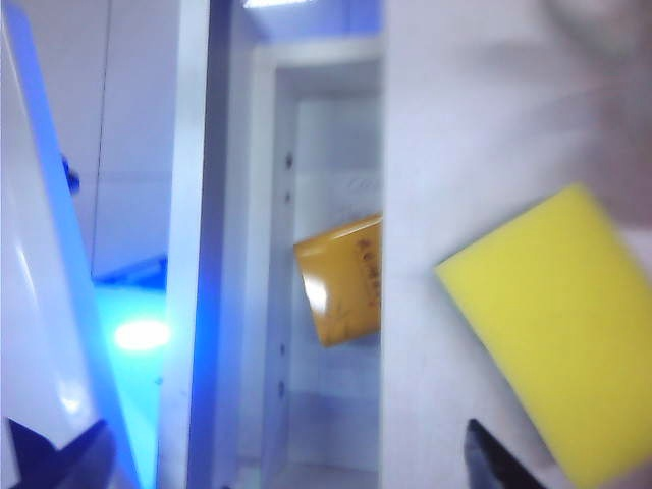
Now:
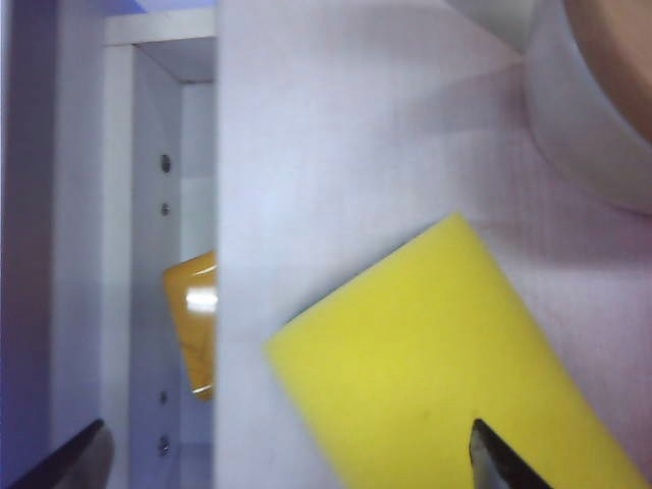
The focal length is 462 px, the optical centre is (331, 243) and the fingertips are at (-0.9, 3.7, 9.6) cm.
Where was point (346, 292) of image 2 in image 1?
[498, 233]
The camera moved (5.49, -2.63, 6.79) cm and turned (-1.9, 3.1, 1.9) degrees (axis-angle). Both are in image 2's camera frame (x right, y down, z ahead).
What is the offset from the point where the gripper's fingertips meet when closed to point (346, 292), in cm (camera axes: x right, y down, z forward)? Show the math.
Same point in image 1: (498, 233)
Lens distortion: small
With the camera's turn undone = (498, 233) rotated by (1.9, -3.1, -1.9) degrees = (470, 213)
Parallax in x = 470 − 346 = 124 px
Pixels from centre = 470 − 331 = 139 px
Depth = (focal length × move right − pixels from centre × move ahead) ÷ parallax = (462 × 5.49 − 139 × 6.79) ÷ 124 = (2536.38 − 943.81) ÷ 124 = 1592.57 ÷ 124 = 12.8 cm
Right of the camera = (x − centre x) × depth ÷ focal length = (346 − 331) × 12.8 ÷ 462 = 0.4 cm
Down from the camera = (y − centre y) × depth ÷ focal length = (292 − 243) × 12.8 ÷ 462 = 1.4 cm
From the fingertips = (right, down, depth) − fingertips = (0.4, 1.4, 12.8) − (-0.9, 3.7, 9.6) = (1.3, -2.3, 3.2) cm
Between the fingers? no
